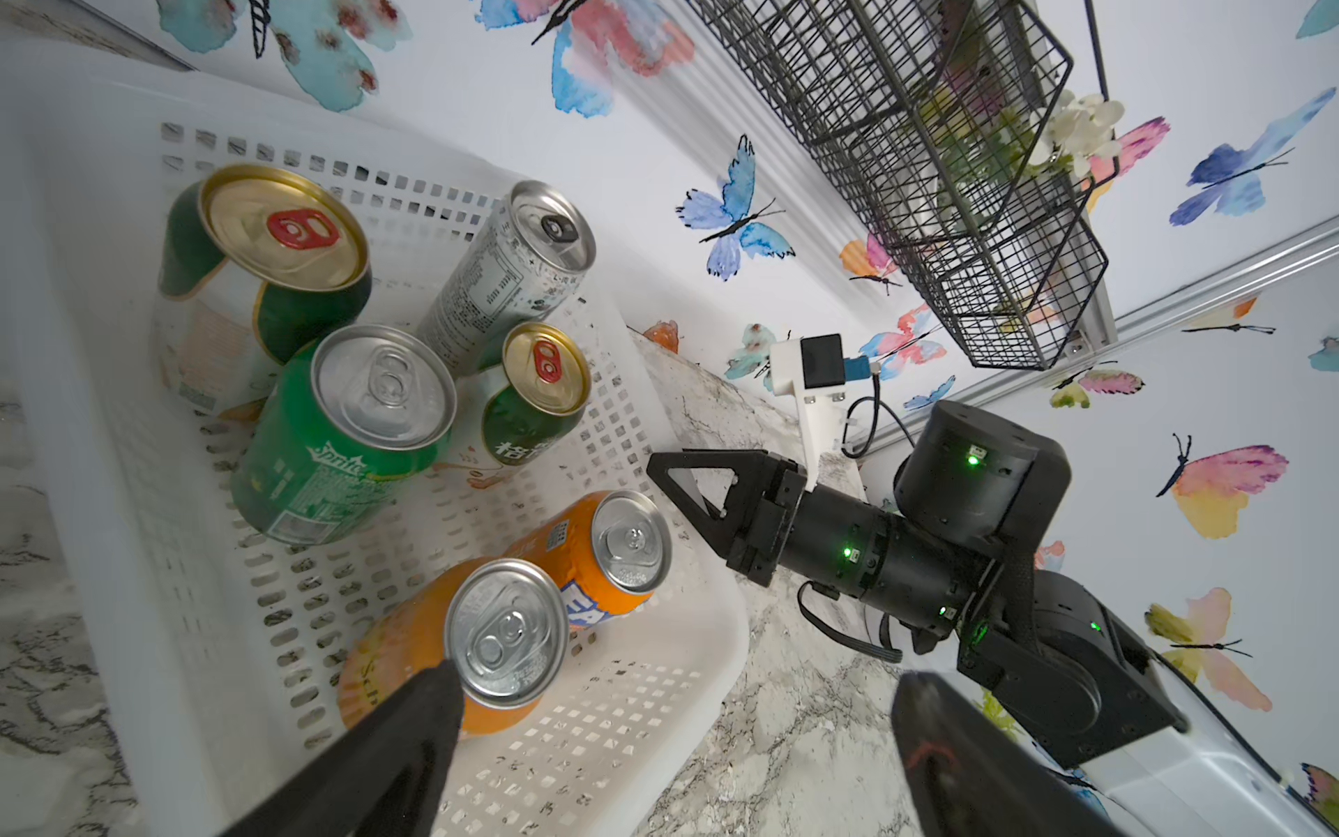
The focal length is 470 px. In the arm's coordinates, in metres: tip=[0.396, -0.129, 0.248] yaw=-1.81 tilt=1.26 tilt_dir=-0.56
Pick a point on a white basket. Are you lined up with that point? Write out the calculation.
White basket: pixel (225, 617)
Going straight down, the gripper lands at: (341, 766)
Offset right in the image ≈ -0.069 m
Offset up in the image ≈ 0.049 m
Image right, in the arm's axes = (cos(yaw), sin(yaw)) = (cos(-1.81), sin(-1.81)) = (-0.237, -0.972)
Image up, in the arm's axes = (-sin(yaw), cos(yaw)) = (0.972, -0.237)
Move = offset right × image right + offset up × image up = -0.069 × (-0.237, -0.972) + 0.049 × (0.972, -0.237) = (0.064, 0.055) m
Target = tip + move = (0.396, -0.129) + (0.064, 0.055) = (0.460, -0.074) m
Distance to move = √(0.064² + 0.055²) = 0.084 m
Lined up (within 0.02 m)? 0.084 ≥ 0.02, so no
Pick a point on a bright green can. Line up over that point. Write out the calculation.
Bright green can: pixel (360, 408)
Going straight down, the gripper lands at: (341, 766)
Offset right in the image ≈ -0.064 m, after correcting for the viewing angle (in raw pixels, the point is right of the landing spot)
Offset up in the image ≈ 0.099 m
Image right, in the arm's axes = (cos(yaw), sin(yaw)) = (cos(-1.81), sin(-1.81)) = (-0.237, -0.972)
Image up, in the arm's axes = (-sin(yaw), cos(yaw)) = (0.972, -0.237)
Move = offset right × image right + offset up × image up = -0.064 × (-0.237, -0.972) + 0.099 × (0.972, -0.237) = (0.111, 0.039) m
Target = tip + move = (0.396, -0.129) + (0.111, 0.039) = (0.507, -0.090) m
Distance to move = √(0.111² + 0.039²) = 0.118 m
Lined up already (within 0.02 m)? 0.118 ≥ 0.02, so no
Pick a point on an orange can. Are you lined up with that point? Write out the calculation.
Orange can: pixel (602, 547)
Going straight down, the gripper lands at: (341, 766)
Offset right in the image ≈ 0.052 m
Offset up in the image ≈ 0.079 m
Image right, in the arm's axes = (cos(yaw), sin(yaw)) = (cos(-1.81), sin(-1.81)) = (-0.237, -0.972)
Image up, in the arm's axes = (-sin(yaw), cos(yaw)) = (0.972, -0.237)
Move = offset right × image right + offset up × image up = 0.052 × (-0.237, -0.972) + 0.079 × (0.972, -0.237) = (0.064, -0.069) m
Target = tip + move = (0.396, -0.129) + (0.064, -0.069) = (0.460, -0.198) m
Distance to move = √(0.064² + (-0.069)²) = 0.094 m
Lined up (within 0.02 m)? 0.094 ≥ 0.02, so no
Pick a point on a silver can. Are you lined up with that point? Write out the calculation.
Silver can: pixel (527, 259)
Going straight down, the gripper lands at: (341, 766)
Offset right in the image ≈ -0.029 m, after correcting for the viewing angle (in raw pixels, the point is right of the landing spot)
Offset up in the image ≈ 0.196 m
Image right, in the arm's axes = (cos(yaw), sin(yaw)) = (cos(-1.81), sin(-1.81)) = (-0.237, -0.972)
Image up, in the arm's axes = (-sin(yaw), cos(yaw)) = (0.972, -0.237)
Move = offset right × image right + offset up × image up = -0.029 × (-0.237, -0.972) + 0.196 × (0.972, -0.237) = (0.197, -0.018) m
Target = tip + move = (0.396, -0.129) + (0.197, -0.018) = (0.593, -0.147) m
Distance to move = √(0.197² + (-0.018)²) = 0.198 m
Lined up (within 0.02 m)? 0.198 ≥ 0.02, so no
